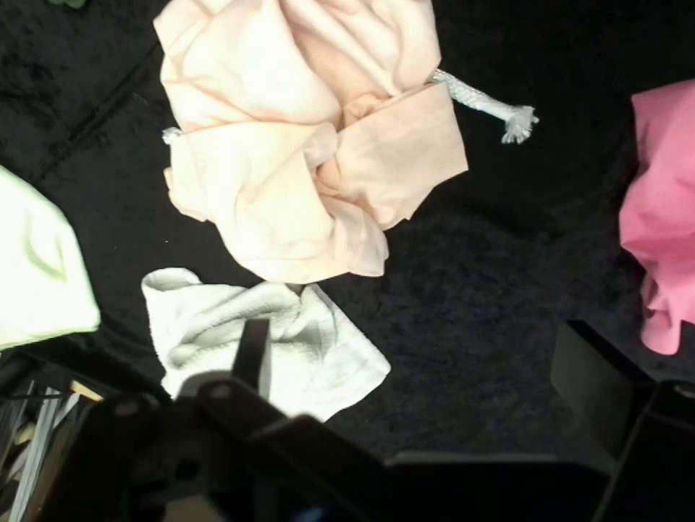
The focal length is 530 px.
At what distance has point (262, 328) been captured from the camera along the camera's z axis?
0.482 ft

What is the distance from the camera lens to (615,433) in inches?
5.25

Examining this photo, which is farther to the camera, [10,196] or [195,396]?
[10,196]

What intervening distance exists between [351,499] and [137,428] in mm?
45

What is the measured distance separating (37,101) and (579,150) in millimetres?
442

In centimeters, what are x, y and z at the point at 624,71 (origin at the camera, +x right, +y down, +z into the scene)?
(20.4, -14.0, 40.7)

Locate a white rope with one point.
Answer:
(485, 101)

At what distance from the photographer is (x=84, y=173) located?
1.480ft

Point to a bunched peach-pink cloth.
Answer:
(284, 144)

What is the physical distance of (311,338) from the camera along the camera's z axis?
0.46 m

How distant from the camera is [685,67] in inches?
15.96

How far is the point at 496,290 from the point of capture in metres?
0.48

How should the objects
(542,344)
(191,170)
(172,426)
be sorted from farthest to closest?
1. (542,344)
2. (191,170)
3. (172,426)

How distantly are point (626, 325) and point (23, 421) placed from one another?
1674mm

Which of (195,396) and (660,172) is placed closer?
(195,396)

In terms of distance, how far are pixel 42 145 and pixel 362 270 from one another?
0.29 meters

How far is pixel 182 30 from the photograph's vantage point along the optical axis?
33.3cm

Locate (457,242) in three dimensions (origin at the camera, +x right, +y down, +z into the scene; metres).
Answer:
(0.093, -0.016, 0.462)

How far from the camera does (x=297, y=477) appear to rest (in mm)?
83
